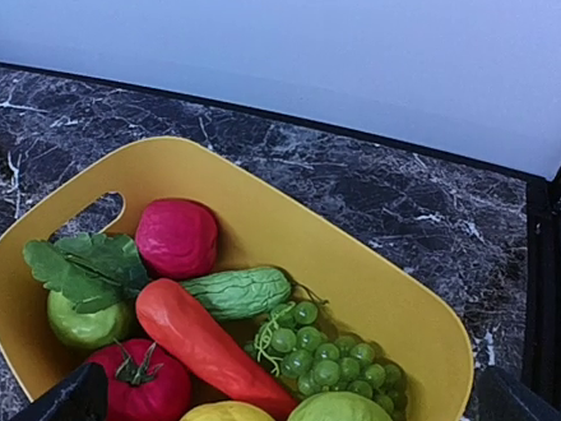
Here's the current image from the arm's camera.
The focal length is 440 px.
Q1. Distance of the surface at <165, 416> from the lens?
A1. ~10.4 inches

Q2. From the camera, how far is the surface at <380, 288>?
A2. ~11.1 inches

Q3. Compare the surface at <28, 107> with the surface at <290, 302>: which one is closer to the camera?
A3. the surface at <290, 302>

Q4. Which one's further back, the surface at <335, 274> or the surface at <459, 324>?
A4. the surface at <335, 274>

